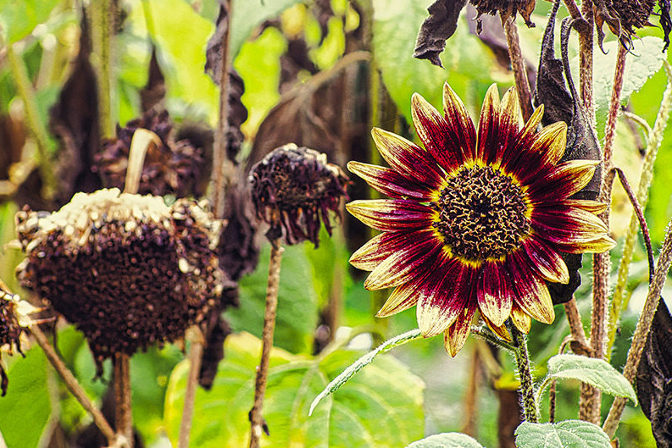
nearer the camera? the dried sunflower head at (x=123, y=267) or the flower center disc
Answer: the flower center disc
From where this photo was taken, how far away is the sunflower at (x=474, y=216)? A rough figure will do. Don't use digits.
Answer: four hundred ninety-four millimetres
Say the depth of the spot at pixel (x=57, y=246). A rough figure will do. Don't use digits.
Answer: five hundred eighty-nine millimetres
